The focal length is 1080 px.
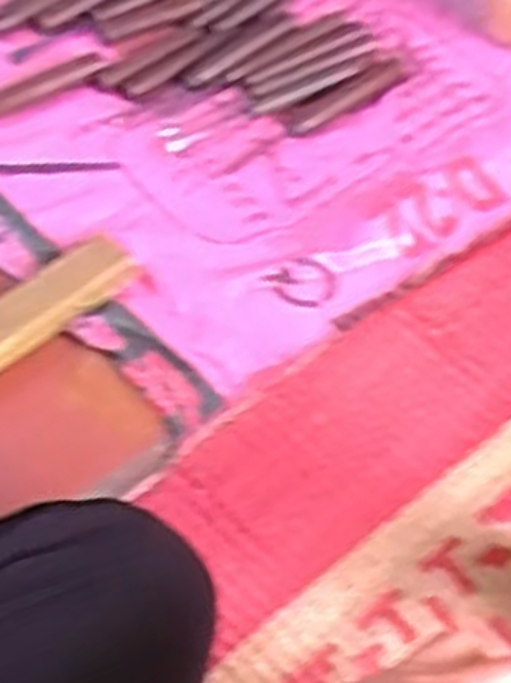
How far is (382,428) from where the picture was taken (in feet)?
2.151

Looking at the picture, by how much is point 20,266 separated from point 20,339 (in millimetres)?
80

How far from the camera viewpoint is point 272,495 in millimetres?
638

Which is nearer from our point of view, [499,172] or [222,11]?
[499,172]

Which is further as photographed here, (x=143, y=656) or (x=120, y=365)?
(x=120, y=365)

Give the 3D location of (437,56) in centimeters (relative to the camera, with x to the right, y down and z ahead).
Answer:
(14.5, -22.6, 85.4)

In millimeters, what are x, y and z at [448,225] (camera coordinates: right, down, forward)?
(134, -81, 747)

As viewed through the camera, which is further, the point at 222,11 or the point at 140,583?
the point at 222,11

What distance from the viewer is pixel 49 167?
81.9 centimetres

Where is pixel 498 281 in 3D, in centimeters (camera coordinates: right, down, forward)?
(16.2, -4.0, 71.1)

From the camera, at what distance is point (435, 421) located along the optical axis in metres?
0.655

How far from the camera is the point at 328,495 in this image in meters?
0.634

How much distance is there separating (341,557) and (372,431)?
8.5cm

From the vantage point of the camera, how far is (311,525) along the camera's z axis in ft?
2.049

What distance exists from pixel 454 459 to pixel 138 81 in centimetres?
41.3

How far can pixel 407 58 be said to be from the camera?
855 mm

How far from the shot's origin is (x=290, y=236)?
0.752 meters

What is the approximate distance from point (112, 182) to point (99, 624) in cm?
41.5

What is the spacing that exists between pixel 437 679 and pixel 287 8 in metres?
0.657

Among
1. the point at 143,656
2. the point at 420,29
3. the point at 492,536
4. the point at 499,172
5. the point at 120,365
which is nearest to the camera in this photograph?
the point at 143,656

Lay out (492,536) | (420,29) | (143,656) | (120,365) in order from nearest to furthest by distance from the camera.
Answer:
(143,656) < (492,536) < (120,365) < (420,29)

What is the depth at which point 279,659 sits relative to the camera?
58.0cm

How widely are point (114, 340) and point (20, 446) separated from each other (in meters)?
0.092
